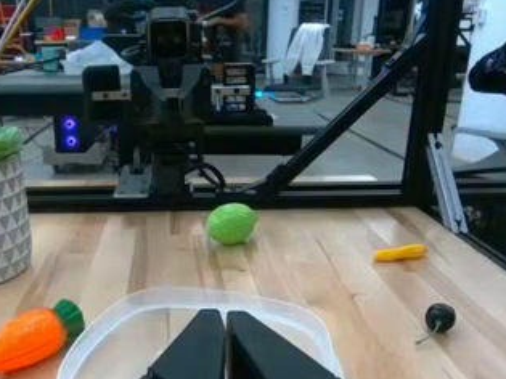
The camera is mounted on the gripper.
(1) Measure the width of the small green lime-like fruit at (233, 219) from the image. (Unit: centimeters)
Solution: The small green lime-like fruit at (233, 219): about 5.8 cm.
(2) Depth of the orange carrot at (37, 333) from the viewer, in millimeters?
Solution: Maybe 414 mm.
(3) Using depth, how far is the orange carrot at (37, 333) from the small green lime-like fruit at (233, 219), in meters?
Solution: Estimated: 0.309 m.
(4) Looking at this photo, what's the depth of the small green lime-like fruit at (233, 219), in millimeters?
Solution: That's 644 mm.
